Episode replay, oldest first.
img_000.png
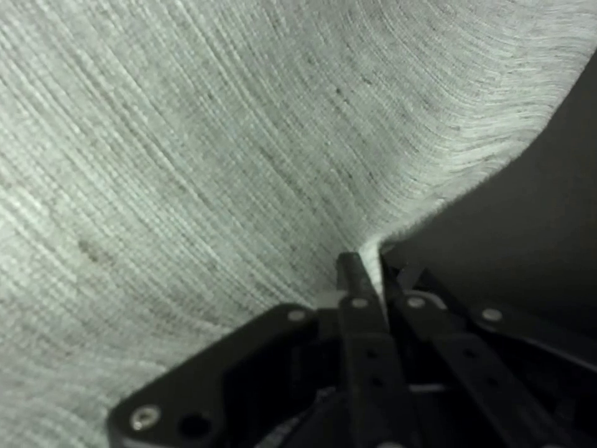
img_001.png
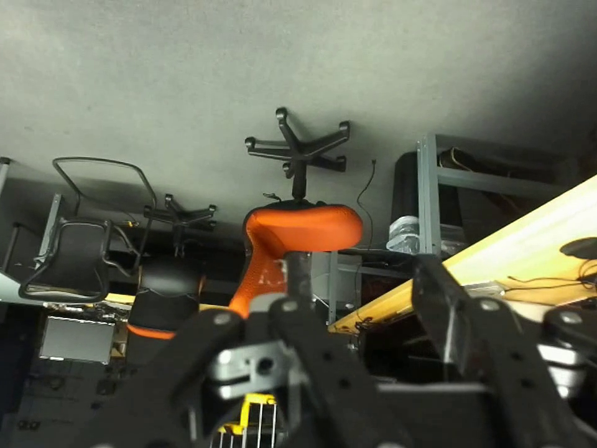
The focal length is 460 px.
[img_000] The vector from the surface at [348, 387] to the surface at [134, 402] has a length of four centimetres.
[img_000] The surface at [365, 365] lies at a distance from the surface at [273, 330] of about three centimetres.
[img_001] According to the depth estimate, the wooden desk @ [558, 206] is one hundred thirty-seven centimetres from the camera.
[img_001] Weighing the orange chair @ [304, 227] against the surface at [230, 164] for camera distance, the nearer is the orange chair @ [304, 227].
